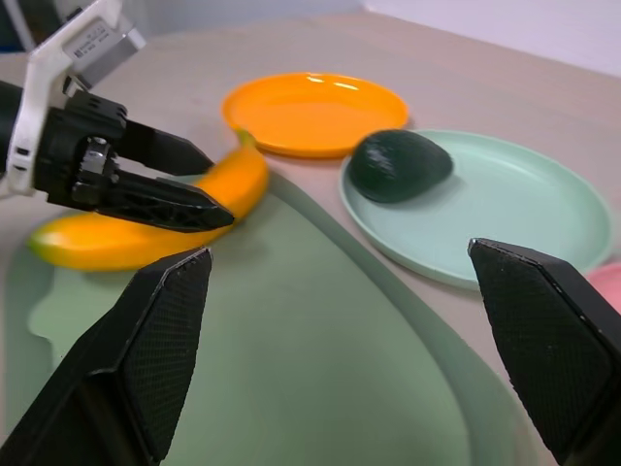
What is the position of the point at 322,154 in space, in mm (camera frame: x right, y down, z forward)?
(15, -67, 328)

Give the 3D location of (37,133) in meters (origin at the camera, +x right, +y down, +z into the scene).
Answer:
(-0.130, -0.048, 0.183)

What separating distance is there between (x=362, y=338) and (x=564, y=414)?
0.15m

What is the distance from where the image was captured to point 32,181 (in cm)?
19.2

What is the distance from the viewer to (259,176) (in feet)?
0.93

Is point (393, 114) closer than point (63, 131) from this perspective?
No

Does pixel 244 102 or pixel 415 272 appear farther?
pixel 244 102

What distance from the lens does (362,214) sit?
27.4 cm

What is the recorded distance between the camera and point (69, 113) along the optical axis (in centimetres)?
19.4

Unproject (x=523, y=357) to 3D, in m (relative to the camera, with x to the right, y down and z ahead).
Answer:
(0.045, 0.026, 0.077)

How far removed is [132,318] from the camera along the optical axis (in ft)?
0.21

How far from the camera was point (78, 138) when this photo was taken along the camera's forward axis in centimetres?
19.1

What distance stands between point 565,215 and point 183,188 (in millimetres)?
264

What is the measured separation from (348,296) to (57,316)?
172mm

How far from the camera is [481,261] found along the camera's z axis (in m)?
0.10

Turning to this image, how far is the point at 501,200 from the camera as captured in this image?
0.953 ft

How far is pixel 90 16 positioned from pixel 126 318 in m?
0.17

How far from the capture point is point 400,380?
18.9cm

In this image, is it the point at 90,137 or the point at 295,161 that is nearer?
the point at 90,137

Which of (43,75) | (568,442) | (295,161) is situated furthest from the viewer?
(295,161)

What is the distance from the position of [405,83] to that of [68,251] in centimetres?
43.2

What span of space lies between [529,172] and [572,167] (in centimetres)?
5.9

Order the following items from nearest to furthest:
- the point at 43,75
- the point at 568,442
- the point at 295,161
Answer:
the point at 568,442 → the point at 43,75 → the point at 295,161
